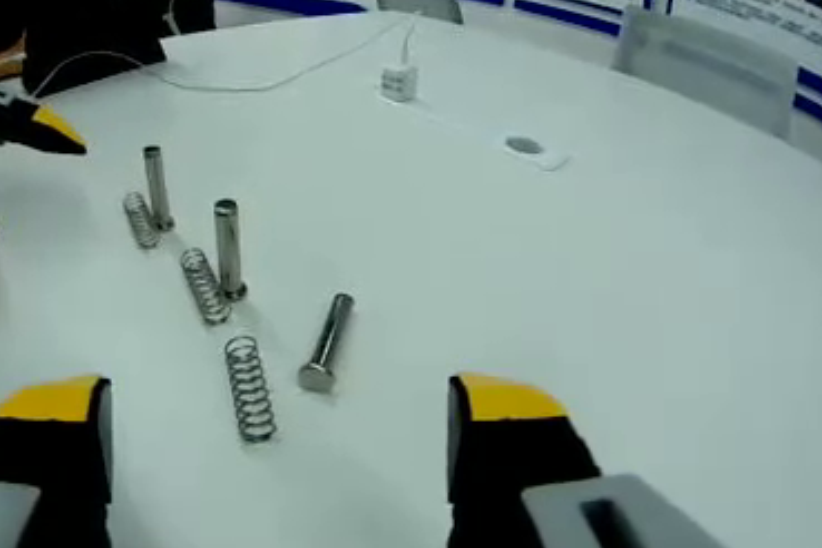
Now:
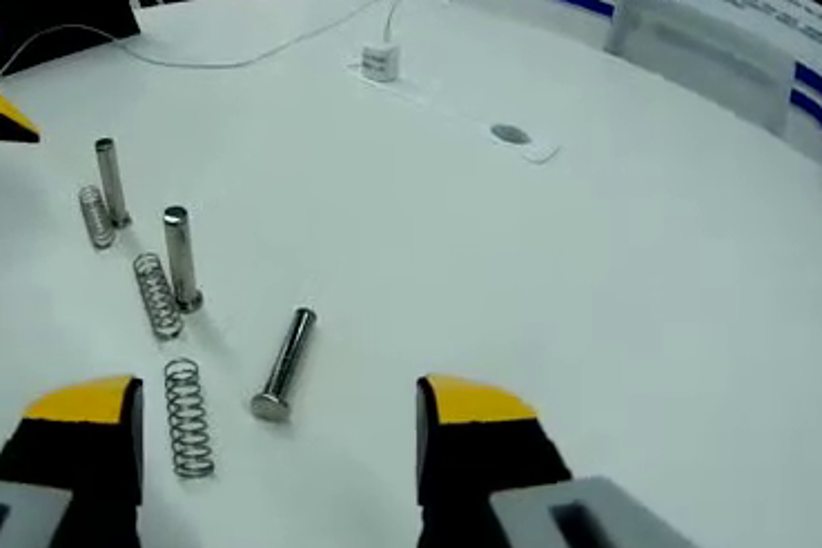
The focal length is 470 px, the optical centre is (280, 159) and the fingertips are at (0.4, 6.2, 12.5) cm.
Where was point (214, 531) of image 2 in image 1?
[258, 507]
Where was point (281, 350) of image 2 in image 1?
[324, 331]
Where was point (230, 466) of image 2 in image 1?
[283, 434]
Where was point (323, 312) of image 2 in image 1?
[359, 299]
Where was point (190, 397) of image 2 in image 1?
[251, 370]
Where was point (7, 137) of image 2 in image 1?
[54, 149]
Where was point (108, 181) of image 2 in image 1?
[153, 186]
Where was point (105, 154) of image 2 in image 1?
[153, 160]
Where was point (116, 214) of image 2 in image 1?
[161, 218]
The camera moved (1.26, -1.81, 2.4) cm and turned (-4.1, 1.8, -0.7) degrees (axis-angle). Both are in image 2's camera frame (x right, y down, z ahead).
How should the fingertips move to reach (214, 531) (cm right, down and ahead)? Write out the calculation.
Match in image 1: (258, 507)
Lens distortion: too large to triangulate
Depth by eye ~ 13.1 cm
Right of the camera ~ -2.4 cm
Down from the camera ~ 13.6 cm
From the fingertips = (right, down, depth) - fingertips = (-2.4, 13.6, 13.1) - (0.4, 6.2, 12.5) = (-2.8, 7.4, 0.6) cm
Between the fingers? no
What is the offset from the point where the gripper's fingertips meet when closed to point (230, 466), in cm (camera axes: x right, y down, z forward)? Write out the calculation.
Match in image 1: (283, 434)
Lens distortion: too large to triangulate
Depth by eye ~ 15.7 cm
Right of the camera ~ -2.0 cm
Down from the camera ~ 12.2 cm
From the fingertips = (right, down, depth) - fingertips = (-2.0, 12.2, 15.7) - (0.4, 6.2, 12.5) = (-2.4, 6.0, 3.2) cm
Between the fingers? no
